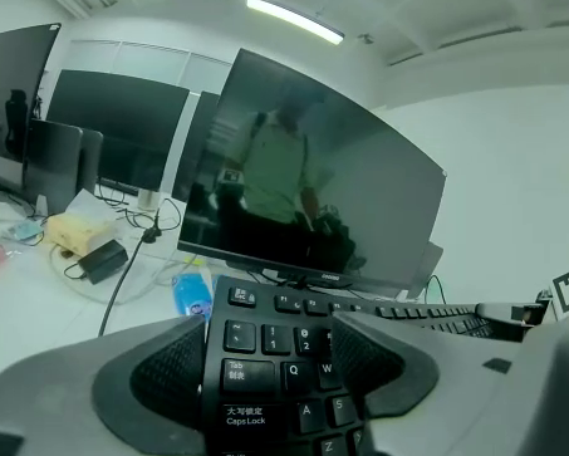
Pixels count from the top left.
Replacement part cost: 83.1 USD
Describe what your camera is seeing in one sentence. Two gripper fingers reach over a black computer keyboard on a white desk, with several dark monitors, cables and a black power adapter behind it.
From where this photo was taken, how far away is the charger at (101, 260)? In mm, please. 247 millimeters
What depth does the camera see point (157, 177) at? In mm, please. 527 millimeters
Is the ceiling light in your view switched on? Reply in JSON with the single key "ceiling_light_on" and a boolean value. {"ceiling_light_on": true}
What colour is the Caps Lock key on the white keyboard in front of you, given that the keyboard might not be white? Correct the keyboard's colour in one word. Black
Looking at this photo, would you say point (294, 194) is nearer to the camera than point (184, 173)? yes
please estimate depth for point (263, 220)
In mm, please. 317 millimeters
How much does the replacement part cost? 83.1 USD
